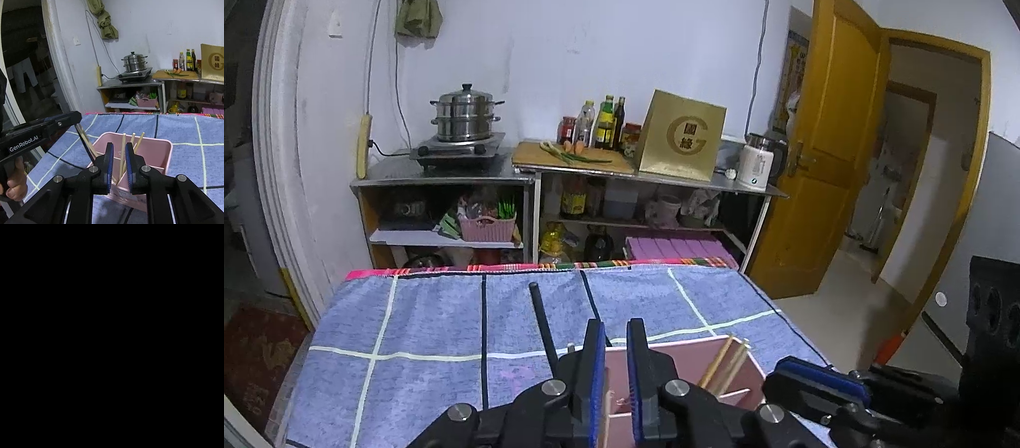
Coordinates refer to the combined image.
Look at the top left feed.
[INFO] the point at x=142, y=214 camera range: 173 millimetres
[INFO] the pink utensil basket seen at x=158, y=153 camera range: 200 millimetres
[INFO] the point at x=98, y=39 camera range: 1290 millimetres
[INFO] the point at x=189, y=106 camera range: 1235 millimetres
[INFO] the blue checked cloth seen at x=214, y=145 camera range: 254 millimetres
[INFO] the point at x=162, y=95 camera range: 1034 millimetres
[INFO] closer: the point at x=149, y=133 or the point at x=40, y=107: the point at x=149, y=133
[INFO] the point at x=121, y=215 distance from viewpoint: 183 millimetres
